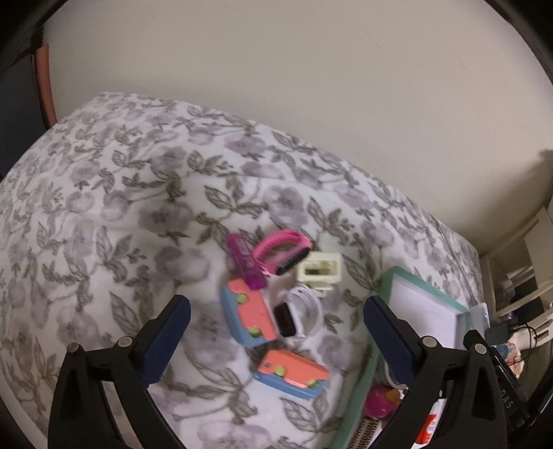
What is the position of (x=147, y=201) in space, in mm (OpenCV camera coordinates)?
(-176, -50, 250)

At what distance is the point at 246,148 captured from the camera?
1.141 feet

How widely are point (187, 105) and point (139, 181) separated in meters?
0.260

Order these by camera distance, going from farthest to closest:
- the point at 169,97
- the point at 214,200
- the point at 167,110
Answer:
1. the point at 169,97
2. the point at 167,110
3. the point at 214,200

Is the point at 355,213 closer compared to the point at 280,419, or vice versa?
the point at 280,419

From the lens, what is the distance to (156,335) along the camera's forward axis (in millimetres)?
71

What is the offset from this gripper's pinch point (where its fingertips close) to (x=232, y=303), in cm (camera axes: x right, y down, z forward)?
(-4.1, 2.9, 6.6)

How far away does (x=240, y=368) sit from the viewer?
0.183 metres

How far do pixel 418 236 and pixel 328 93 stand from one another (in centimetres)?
32.6

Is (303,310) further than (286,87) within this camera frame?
No

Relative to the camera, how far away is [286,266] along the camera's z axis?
0.217m

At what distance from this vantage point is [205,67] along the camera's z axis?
342mm

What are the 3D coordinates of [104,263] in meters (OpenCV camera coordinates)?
(-0.206, 0.031, 0.193)

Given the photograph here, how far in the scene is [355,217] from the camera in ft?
1.058

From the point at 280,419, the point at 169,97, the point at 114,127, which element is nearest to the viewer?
the point at 280,419

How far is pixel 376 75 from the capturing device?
0.874 ft

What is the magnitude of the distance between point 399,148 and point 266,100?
290mm

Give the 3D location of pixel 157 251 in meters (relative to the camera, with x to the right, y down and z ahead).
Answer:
(-0.139, 0.016, 0.222)

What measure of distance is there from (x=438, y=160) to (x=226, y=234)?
44.1 cm

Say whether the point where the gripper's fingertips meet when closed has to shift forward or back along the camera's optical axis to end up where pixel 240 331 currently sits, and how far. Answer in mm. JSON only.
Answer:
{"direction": "forward", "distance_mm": 53}

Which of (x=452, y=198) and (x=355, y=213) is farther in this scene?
(x=452, y=198)

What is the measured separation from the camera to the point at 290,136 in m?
0.398

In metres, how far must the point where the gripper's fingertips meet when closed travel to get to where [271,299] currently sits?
0.104

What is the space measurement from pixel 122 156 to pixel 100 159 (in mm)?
50

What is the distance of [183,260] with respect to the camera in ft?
0.738

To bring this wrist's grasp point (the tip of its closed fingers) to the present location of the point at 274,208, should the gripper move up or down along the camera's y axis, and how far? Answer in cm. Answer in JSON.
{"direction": "up", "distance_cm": 7.5}
